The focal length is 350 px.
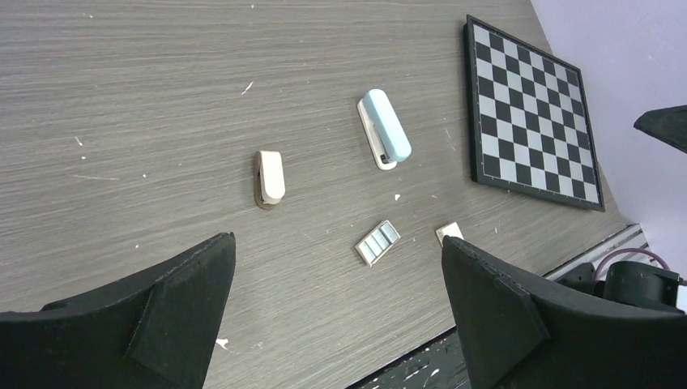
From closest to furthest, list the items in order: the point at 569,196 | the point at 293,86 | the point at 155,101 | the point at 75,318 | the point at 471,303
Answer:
1. the point at 75,318
2. the point at 471,303
3. the point at 155,101
4. the point at 293,86
5. the point at 569,196

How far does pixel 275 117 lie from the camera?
0.438 meters

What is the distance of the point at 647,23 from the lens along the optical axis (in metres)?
0.622

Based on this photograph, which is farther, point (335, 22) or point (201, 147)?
point (335, 22)

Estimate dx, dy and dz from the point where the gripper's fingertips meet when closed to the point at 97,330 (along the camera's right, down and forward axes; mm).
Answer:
(-44, 7, -84)

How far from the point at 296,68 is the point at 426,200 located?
257 millimetres

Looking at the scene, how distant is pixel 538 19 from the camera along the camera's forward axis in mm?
764

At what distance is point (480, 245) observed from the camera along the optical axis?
528mm

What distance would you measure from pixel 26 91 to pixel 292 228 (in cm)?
29.4

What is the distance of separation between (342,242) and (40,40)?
0.382m

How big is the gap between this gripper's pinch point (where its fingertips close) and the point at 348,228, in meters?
0.295

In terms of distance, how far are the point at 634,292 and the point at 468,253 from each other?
1.592 feet

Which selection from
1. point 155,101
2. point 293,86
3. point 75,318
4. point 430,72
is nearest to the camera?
point 75,318

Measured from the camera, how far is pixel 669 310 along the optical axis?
1.395 ft

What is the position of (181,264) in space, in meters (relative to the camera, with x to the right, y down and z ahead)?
(-0.048, 0.020, 0.103)

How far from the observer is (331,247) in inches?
16.85

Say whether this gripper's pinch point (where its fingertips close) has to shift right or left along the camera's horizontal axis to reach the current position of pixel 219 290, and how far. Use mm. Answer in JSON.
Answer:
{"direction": "left", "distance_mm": 44}

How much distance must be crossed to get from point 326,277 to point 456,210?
9.14 inches

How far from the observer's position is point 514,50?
65.3cm

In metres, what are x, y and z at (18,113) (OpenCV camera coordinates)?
(-0.308, -0.079, 0.328)

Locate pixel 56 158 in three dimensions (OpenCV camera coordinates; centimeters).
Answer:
(-27.5, -3.7, 33.1)

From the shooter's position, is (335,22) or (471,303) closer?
(471,303)

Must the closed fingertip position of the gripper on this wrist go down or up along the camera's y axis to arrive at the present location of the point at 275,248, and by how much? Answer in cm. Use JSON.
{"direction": "down", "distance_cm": 4.1}

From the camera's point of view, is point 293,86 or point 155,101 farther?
point 293,86

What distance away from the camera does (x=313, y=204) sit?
432mm

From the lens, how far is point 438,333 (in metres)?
0.462

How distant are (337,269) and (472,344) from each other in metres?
0.318
